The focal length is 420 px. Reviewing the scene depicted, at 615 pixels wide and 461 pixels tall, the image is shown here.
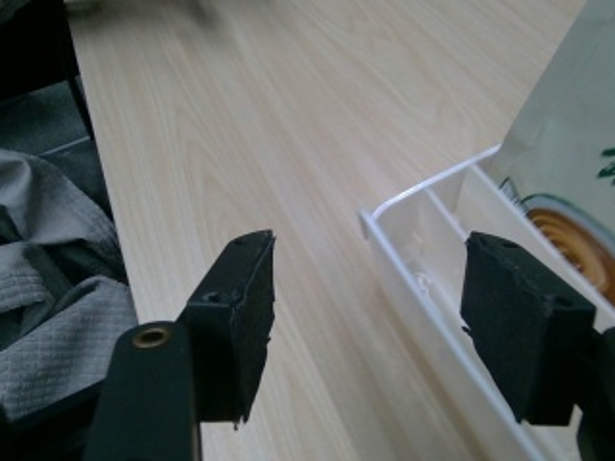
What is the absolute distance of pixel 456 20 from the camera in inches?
14.08

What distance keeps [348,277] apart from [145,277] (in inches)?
4.99

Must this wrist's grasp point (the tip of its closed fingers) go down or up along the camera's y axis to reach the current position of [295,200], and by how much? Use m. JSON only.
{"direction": "up", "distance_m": 0.026}

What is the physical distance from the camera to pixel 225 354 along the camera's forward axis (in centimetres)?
7.2

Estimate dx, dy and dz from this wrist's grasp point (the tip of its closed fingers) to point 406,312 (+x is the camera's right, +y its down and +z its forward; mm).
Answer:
(35, 34, 93)

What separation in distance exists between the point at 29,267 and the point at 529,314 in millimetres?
367

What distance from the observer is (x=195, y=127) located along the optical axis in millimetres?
332

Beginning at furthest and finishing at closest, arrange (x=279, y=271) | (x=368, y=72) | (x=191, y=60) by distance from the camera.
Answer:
(x=191, y=60)
(x=368, y=72)
(x=279, y=271)

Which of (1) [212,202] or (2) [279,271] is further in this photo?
(1) [212,202]

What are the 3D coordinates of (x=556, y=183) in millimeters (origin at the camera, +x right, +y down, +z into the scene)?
(107, -20, 173)

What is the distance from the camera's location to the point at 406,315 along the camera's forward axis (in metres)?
0.208

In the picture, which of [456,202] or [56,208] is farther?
[56,208]

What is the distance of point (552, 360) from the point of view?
0.228 ft

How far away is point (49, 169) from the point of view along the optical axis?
1.310ft

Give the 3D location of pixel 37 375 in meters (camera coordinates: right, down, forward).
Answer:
(-0.174, 0.094, 0.277)

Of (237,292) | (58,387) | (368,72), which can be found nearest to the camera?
(237,292)

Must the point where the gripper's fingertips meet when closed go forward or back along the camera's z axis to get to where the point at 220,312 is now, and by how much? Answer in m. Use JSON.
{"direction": "back", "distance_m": 0.042}

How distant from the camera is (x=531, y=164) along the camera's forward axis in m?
0.183

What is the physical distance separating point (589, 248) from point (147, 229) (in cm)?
25.3

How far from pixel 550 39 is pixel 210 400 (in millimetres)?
378

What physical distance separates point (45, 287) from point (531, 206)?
1.151 ft

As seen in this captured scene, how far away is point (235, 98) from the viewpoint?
13.52 inches

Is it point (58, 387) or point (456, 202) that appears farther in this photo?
point (58, 387)

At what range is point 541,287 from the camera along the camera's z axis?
72 millimetres

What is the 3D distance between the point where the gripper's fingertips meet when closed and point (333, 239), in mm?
146

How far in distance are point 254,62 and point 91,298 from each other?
0.767 ft

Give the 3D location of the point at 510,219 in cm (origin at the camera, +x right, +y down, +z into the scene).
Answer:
(9.8, -0.5, 19.6)
